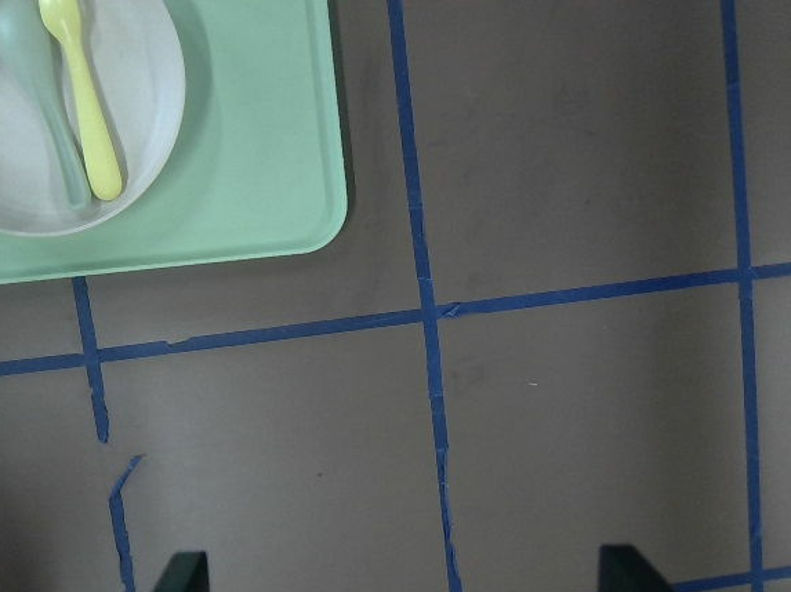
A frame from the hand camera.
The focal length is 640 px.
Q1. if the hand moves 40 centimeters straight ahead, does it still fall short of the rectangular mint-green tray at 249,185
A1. No.

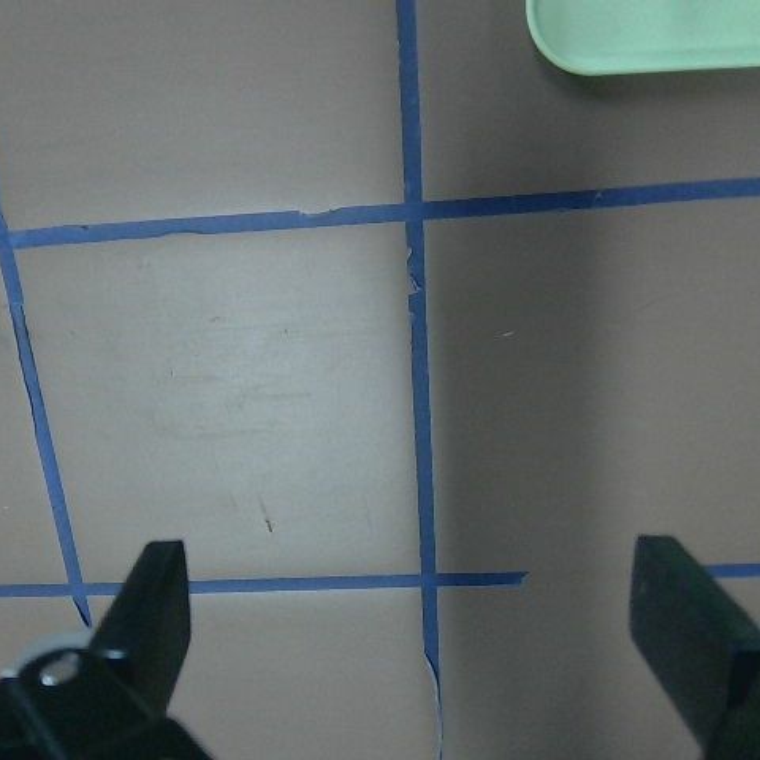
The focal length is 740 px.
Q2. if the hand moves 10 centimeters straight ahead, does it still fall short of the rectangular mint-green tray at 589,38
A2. Yes.

